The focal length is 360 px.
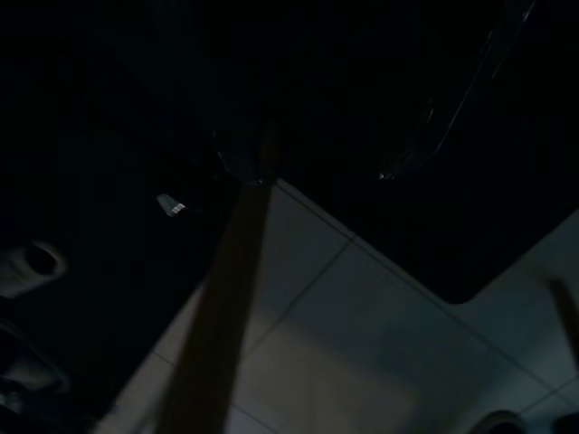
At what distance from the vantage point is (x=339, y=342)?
2.660ft

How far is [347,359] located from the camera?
0.82 metres

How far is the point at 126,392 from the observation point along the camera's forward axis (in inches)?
35.03

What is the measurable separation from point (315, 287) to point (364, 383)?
0.919ft

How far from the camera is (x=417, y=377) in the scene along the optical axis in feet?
2.68

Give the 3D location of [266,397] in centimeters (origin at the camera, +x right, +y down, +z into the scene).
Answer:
(-5.9, 44.0, 90.1)

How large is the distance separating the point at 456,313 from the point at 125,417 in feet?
2.80

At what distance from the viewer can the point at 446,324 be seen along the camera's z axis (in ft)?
2.45

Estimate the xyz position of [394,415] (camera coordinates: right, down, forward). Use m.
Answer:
(0.254, 0.466, 0.862)

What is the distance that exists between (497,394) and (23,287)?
104.9 cm

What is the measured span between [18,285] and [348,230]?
0.66 metres

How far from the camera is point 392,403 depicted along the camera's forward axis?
33.54 inches

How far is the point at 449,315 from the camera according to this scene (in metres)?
0.73

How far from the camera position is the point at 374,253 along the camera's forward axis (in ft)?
2.30

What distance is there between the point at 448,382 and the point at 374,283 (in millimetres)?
314

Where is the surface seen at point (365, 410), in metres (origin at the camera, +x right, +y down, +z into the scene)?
(0.183, 0.456, 0.869)

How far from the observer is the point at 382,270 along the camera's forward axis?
2.353 ft

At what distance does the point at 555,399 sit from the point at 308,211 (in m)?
0.73
